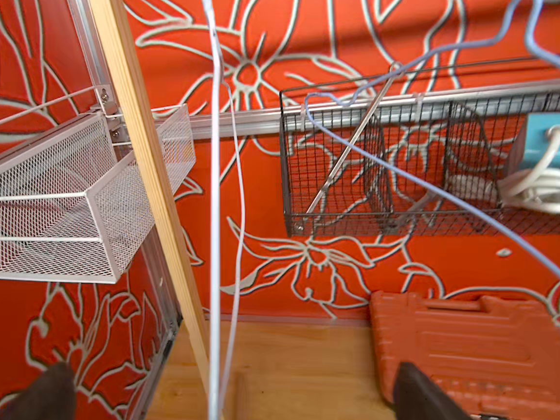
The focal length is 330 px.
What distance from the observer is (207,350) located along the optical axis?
321mm

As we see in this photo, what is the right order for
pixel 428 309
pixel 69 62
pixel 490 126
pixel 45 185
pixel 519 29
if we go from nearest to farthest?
pixel 45 185
pixel 69 62
pixel 519 29
pixel 490 126
pixel 428 309

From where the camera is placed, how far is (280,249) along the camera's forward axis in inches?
25.13

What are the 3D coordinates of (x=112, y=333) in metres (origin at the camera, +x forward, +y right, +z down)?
(0.517, -0.279, 0.191)

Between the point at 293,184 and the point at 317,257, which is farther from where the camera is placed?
the point at 317,257

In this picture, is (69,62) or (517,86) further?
(517,86)

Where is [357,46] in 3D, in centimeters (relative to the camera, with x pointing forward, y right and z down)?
(46.3, 10.4, -21.3)

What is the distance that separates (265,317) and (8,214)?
0.523 metres

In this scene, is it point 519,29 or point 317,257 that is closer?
point 519,29

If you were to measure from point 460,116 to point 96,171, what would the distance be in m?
0.509

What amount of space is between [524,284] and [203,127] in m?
0.609

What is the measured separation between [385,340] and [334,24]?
1.499ft

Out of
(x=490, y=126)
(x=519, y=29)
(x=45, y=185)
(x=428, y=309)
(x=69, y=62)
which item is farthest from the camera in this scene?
(x=428, y=309)

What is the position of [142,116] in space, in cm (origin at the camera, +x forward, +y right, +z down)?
(20.6, -9.3, -5.9)

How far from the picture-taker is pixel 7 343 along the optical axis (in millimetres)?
324

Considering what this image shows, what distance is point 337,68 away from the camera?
0.478 metres

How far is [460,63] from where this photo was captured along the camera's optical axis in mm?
471

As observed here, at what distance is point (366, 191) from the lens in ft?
1.709

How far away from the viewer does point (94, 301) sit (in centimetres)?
47.1

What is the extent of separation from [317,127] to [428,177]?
20.1 cm

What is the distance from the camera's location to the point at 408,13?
44.3 cm

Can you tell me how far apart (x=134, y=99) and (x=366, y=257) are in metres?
0.522

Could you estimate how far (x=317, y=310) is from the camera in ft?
2.288
